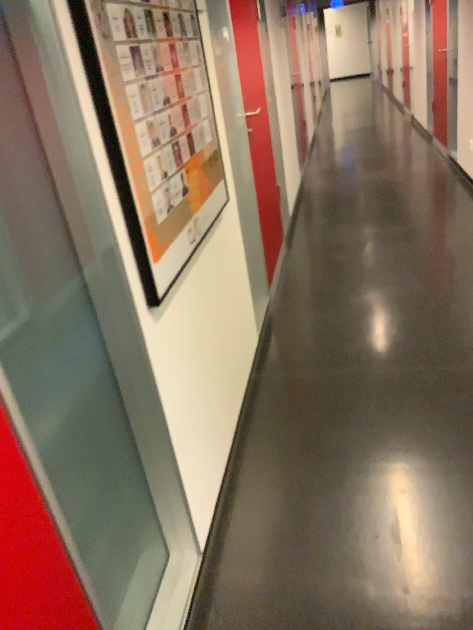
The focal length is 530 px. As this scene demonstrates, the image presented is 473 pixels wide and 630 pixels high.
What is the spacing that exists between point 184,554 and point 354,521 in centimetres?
53

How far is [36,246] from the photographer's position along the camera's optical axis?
100 cm

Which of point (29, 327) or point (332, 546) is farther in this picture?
point (332, 546)

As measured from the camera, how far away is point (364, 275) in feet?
10.8

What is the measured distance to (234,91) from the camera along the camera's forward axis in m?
2.45

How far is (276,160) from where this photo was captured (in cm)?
405

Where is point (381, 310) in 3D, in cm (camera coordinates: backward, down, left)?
(-284, 1, -78)

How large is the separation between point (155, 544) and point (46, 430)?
0.70m

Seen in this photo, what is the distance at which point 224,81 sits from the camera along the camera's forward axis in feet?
6.96

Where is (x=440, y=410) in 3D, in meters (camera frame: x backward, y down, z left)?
(-2.03, 0.39, -0.79)

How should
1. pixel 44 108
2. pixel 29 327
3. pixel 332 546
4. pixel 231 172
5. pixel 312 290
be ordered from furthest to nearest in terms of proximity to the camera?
pixel 312 290
pixel 231 172
pixel 332 546
pixel 44 108
pixel 29 327

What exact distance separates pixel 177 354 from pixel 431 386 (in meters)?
1.21

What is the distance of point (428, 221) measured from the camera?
13.3 feet

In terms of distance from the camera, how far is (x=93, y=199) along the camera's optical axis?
1066 mm

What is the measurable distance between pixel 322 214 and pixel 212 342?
2.98m

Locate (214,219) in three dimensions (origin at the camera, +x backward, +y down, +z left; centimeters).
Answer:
(-188, -32, 7)

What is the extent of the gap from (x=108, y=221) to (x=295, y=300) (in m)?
2.12

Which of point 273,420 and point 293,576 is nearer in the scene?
point 293,576

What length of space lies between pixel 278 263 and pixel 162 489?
2363 mm

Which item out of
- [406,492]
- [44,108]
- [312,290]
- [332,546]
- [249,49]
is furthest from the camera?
[312,290]

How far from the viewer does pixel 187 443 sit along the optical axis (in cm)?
152

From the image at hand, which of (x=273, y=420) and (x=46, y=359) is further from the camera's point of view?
(x=273, y=420)

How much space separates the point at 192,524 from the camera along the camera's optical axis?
1512mm
